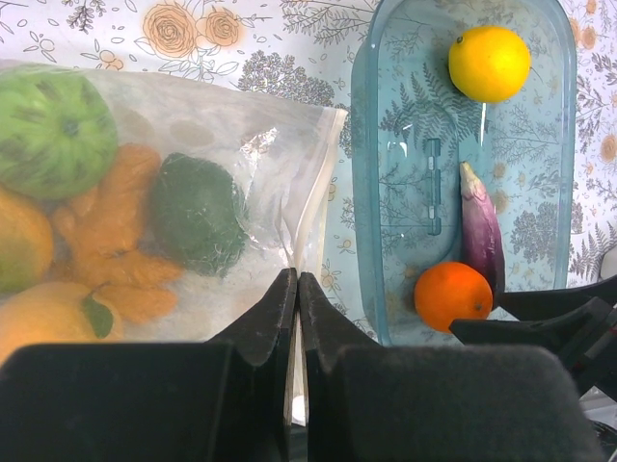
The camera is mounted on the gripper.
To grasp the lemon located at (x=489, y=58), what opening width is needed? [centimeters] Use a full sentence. To grasp the lemon located at (x=489, y=58), the gripper must open about 7.7 centimeters.
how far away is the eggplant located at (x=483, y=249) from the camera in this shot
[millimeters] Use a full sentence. The eggplant located at (x=483, y=249) appears at a camera distance of 410 millimeters.
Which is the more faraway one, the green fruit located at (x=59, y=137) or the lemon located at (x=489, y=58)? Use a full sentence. In this photo, of the green fruit located at (x=59, y=137) and the lemon located at (x=489, y=58), the more distant one is the lemon.
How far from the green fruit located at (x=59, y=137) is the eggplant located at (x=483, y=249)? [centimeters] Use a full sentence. In the real scene, the eggplant located at (x=483, y=249) and the green fruit located at (x=59, y=137) are separated by 40.0 centimeters, point to point.
